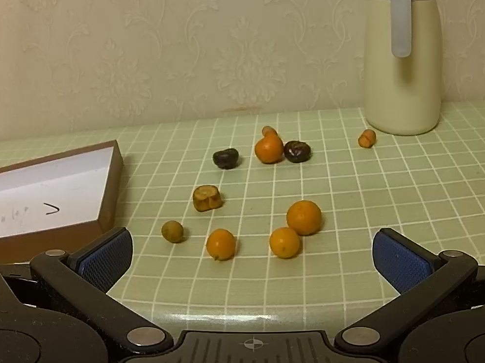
With the gripper at the image centre, which of its sides is more likely to bump the cream thermos jug, left or right?
Right
Sweeping a ruler's edge bottom-to-top across the picture, which object does it meet first, the small orange at (219, 245) or the cream thermos jug?
The small orange
Ignoring the half of the frame that the cream thermos jug is in, which half remains to look at, left or right?
Left
Is the orange fruit at (304, 216) the wrong answer to 'which is more to the left in this image, the orange fruit at (304, 216) or the small orange at (219, 245)?'
Yes
To slide the small orange at (219, 245) toward the orange fruit at (304, 216), which way do I push it, right or left, from the camera's view?
Right
Which of the orange fruit at (304, 216) or the cream thermos jug would leave more free room in a box after being packed?
The orange fruit
